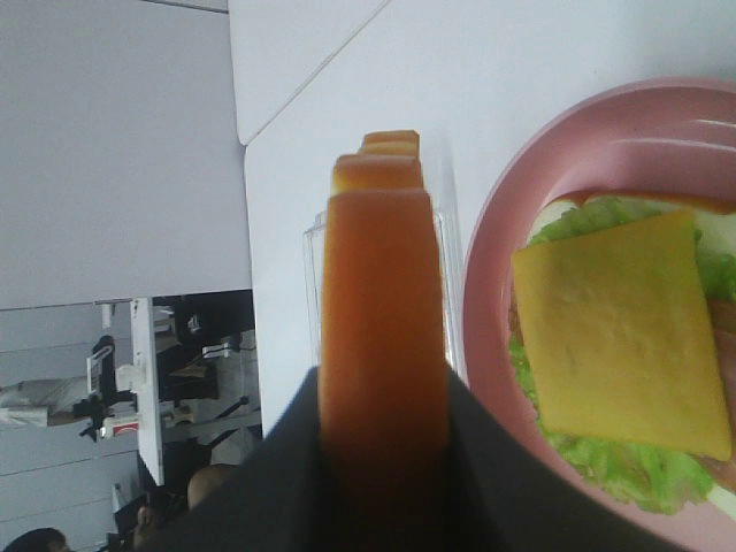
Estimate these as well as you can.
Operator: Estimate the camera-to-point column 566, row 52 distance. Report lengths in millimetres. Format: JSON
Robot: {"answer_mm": 278}
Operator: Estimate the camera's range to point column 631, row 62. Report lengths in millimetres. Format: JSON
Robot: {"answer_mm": 247}
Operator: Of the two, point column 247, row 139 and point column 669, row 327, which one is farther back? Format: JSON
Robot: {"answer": "point column 247, row 139"}
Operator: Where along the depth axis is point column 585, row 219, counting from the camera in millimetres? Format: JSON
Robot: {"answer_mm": 232}
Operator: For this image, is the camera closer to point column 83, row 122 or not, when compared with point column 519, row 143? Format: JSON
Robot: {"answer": false}
